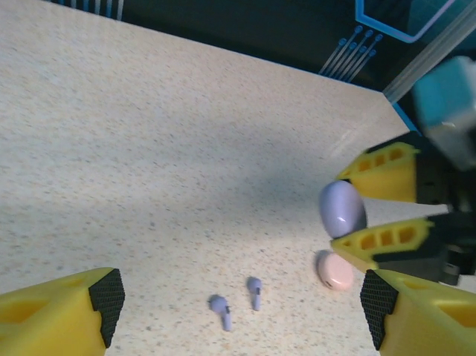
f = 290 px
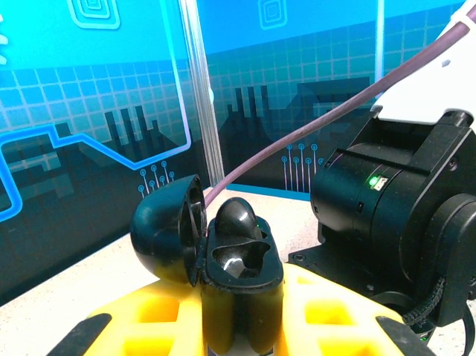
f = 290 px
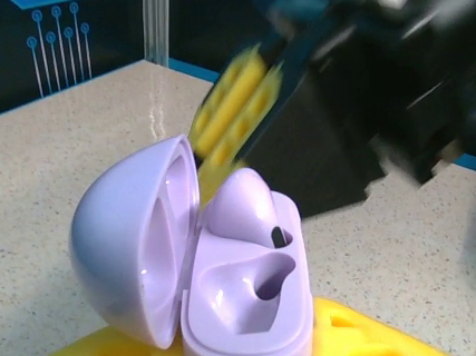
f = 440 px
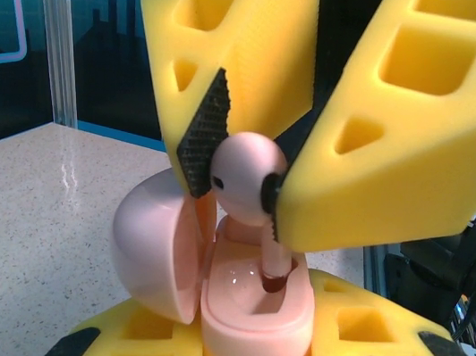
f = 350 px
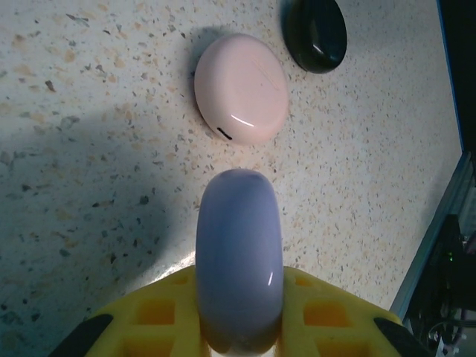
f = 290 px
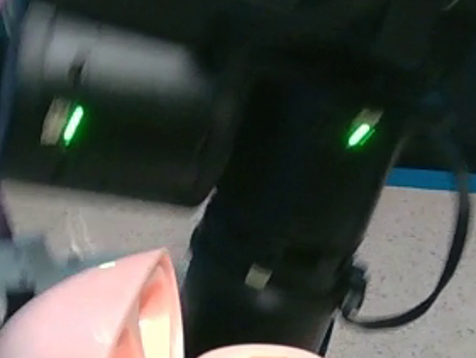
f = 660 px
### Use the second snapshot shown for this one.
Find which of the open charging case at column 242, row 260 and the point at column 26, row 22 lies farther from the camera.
the point at column 26, row 22

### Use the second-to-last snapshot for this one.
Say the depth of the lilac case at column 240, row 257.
5.9 centimetres

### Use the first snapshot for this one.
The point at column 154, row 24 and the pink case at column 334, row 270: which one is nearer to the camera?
the pink case at column 334, row 270

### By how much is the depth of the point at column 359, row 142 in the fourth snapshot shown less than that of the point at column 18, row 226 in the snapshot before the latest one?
3.7 centimetres

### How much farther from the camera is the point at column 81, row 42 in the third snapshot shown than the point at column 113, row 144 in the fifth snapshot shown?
68.0 centimetres

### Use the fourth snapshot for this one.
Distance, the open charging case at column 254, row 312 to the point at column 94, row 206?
53.0 centimetres

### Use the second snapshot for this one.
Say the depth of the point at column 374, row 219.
13.4 centimetres

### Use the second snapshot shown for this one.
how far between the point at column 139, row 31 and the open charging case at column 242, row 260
80.2 centimetres

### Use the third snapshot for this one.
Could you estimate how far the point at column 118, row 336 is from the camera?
7.0 centimetres

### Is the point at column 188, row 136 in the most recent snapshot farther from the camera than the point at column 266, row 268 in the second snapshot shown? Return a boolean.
true

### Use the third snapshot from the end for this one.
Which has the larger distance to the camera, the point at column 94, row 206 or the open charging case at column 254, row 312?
the point at column 94, row 206

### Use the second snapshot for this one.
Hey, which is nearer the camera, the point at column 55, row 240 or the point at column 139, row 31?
the point at column 55, row 240

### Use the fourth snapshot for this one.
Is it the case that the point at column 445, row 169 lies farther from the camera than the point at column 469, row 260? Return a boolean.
false

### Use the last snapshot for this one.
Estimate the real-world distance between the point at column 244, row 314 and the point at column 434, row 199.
49.9 centimetres

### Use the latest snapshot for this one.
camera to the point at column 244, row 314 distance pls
21.7 centimetres

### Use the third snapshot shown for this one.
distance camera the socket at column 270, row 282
7.4 centimetres

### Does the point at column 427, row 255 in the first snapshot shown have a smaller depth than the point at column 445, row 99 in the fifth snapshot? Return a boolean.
true

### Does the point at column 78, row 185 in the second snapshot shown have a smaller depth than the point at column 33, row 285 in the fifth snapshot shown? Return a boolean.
false

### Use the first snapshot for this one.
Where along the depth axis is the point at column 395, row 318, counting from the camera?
7.5 centimetres

